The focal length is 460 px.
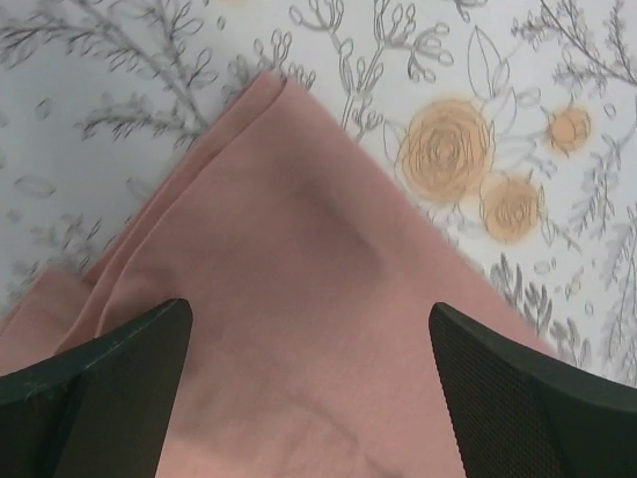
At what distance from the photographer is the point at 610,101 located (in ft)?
0.619

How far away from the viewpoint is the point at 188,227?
0.504 feet

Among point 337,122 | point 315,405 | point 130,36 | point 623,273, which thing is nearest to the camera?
point 130,36

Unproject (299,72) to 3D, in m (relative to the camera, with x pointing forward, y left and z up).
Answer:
(0.153, 0.006, 0.055)

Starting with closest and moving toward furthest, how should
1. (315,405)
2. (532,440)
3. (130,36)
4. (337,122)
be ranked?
(532,440)
(130,36)
(337,122)
(315,405)

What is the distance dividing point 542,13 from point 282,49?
99 mm

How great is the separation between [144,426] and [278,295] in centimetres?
7.1

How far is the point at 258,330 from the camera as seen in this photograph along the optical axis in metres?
0.171

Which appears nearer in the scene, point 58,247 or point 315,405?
point 58,247

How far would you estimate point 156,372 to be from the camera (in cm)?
11.8

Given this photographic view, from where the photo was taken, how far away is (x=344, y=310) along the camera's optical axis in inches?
7.05

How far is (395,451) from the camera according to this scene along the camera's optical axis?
0.672 ft

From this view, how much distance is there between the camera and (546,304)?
8.24 inches

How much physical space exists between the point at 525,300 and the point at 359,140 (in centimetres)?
10.9

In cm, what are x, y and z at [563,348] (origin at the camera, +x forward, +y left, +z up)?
(22.0, -12.0, -5.4)

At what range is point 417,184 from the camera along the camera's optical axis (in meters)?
0.175

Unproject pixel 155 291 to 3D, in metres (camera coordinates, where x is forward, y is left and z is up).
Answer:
(0.155, 0.056, -0.018)

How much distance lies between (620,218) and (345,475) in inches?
6.71

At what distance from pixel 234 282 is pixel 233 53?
0.077 m

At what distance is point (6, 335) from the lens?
147mm

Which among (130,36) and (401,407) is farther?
(401,407)

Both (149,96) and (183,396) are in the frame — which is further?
(183,396)
